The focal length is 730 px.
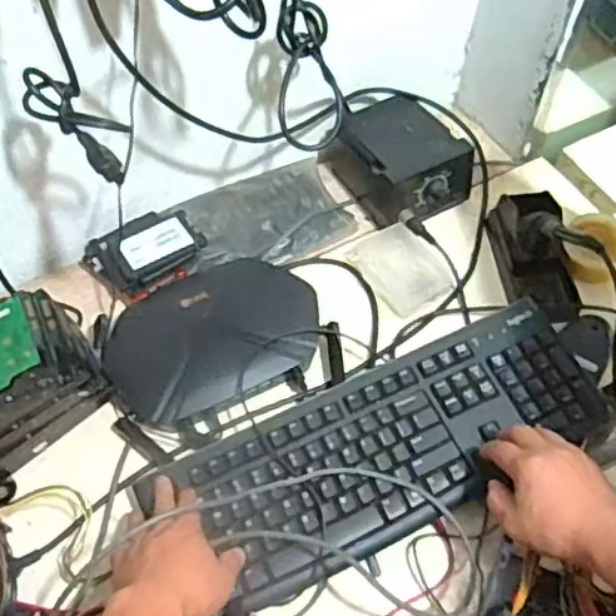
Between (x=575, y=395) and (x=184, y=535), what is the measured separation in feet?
1.287

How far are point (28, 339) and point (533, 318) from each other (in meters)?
0.490

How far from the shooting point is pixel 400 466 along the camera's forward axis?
2.217 feet

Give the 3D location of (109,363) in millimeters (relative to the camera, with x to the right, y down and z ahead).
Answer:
(-210, 59, 762)

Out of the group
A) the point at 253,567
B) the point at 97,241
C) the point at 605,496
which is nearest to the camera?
the point at 605,496

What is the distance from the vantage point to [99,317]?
2.501 ft

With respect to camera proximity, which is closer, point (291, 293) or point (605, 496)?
point (605, 496)

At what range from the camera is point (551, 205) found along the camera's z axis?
80.8 cm

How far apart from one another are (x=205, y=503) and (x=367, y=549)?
5.94 inches

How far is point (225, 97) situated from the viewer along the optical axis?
0.793 meters

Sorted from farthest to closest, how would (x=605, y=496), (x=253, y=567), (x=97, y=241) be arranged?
(x=97, y=241) > (x=253, y=567) > (x=605, y=496)

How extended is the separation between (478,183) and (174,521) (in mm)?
556

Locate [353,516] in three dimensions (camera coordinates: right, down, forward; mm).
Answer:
(41, 187, 655)

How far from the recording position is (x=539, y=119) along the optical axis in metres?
0.888

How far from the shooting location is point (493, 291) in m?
0.830

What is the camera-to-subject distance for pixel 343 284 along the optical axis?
2.740 feet

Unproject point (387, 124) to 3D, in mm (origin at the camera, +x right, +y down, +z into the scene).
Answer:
(92, -214, 852)

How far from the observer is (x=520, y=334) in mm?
742

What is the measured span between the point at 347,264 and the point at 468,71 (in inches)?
12.29

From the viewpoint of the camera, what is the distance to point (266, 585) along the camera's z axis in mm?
629

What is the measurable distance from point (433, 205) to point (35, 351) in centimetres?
47.5

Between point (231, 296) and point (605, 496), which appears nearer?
point (605, 496)

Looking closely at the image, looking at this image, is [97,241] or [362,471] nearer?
[362,471]
